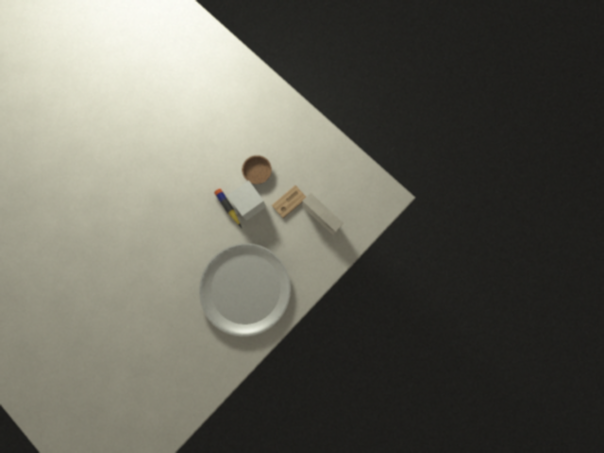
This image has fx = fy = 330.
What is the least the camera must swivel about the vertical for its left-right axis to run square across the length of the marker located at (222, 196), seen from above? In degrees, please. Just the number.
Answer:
33
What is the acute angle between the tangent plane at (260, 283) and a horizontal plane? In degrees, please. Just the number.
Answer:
0
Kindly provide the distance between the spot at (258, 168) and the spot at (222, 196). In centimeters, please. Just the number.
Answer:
10.0
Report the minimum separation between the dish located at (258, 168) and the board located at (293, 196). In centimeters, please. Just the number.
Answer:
4.7
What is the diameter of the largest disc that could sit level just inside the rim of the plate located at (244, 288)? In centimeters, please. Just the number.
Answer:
17.8
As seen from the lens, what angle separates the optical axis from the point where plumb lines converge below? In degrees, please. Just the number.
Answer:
10
